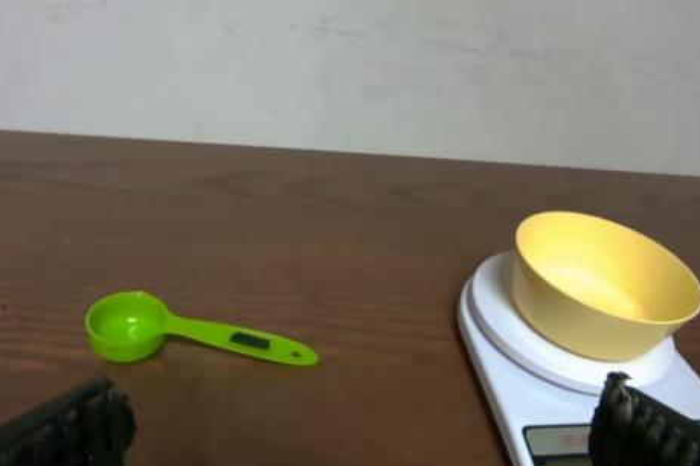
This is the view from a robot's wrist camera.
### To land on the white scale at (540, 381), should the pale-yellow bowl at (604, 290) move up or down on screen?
Down

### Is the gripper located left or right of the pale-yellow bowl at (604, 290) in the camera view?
Left

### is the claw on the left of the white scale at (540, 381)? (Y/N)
Y

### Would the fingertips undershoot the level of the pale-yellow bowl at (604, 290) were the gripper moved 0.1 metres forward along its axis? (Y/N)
Y

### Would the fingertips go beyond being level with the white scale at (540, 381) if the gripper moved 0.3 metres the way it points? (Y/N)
Y

